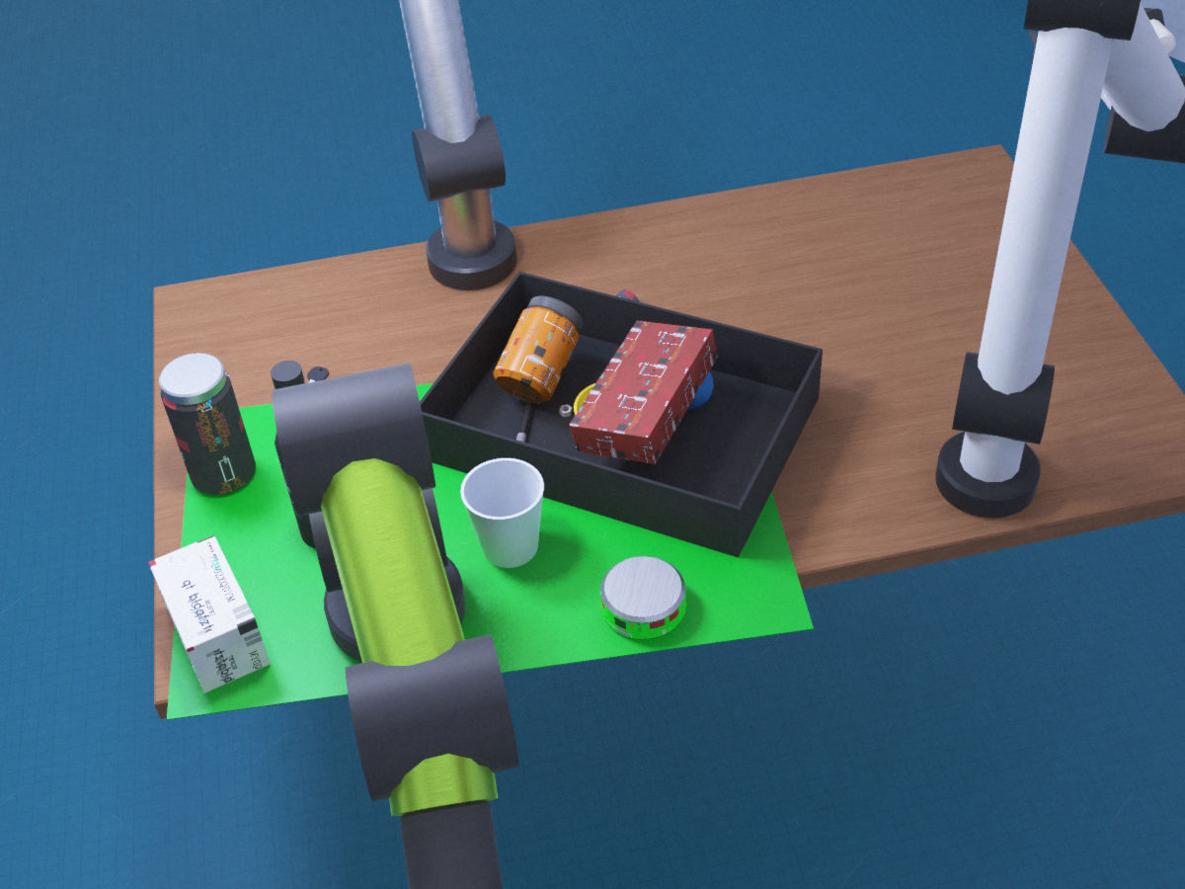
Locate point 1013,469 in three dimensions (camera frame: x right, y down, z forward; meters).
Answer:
(0.440, 0.026, 1.532)

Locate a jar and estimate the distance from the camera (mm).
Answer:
[538,350], 1638 mm

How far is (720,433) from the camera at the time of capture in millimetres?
1653

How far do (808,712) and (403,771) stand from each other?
3.754 feet

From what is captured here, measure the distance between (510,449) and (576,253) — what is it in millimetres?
424

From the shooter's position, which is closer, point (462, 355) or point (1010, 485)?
point (1010, 485)

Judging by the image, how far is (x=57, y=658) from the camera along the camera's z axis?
227.9cm

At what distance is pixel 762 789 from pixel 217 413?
963 millimetres

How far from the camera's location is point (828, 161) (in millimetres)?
3106

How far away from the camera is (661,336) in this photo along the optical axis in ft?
5.37

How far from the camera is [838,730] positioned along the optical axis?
2.12 meters

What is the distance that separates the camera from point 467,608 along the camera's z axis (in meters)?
1.50

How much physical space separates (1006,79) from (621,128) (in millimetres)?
877

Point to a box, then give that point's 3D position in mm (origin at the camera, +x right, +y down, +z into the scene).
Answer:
[209,613], at (-369, 163, 1416)

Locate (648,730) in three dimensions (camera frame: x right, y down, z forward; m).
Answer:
(0.081, 0.415, 2.133)

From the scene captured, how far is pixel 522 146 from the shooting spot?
320.1 centimetres

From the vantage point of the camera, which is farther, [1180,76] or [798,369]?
[798,369]

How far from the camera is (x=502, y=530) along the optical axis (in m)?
1.48

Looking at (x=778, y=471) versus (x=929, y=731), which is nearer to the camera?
(x=778, y=471)
